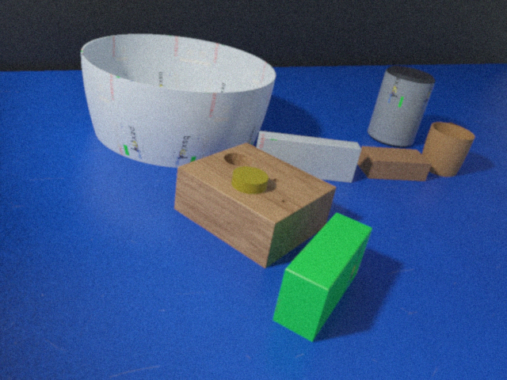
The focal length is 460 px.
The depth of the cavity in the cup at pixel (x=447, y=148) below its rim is 0.06 metres.
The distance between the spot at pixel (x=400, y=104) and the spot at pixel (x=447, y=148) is 0.10 metres.
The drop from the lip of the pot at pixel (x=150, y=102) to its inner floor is 0.10 metres.
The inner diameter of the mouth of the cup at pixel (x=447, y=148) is 0.06 metres.
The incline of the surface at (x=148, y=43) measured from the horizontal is 87°.
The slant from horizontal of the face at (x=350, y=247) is 0°.
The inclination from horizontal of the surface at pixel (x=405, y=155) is 0°.
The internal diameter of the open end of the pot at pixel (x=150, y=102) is 0.24 metres.
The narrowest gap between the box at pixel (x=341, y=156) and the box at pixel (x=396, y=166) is 0.03 metres.
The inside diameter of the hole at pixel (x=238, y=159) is 0.03 metres.
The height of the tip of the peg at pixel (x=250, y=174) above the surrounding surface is 0.01 metres.
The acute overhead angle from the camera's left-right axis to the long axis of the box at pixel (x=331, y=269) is 59°.
